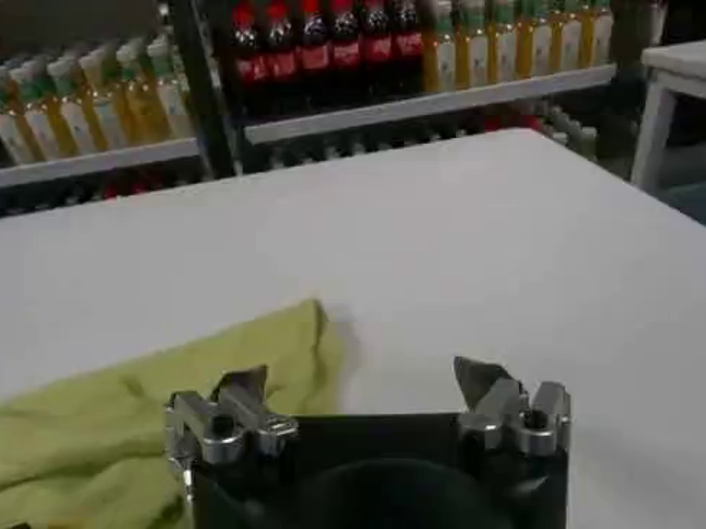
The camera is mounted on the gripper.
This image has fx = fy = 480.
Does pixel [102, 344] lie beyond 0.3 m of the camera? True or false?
true
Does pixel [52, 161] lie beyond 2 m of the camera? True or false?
false
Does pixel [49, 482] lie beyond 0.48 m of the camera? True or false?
false
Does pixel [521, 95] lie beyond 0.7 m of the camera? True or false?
true
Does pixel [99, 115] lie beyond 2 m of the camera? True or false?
false
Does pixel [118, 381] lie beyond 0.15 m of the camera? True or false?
true
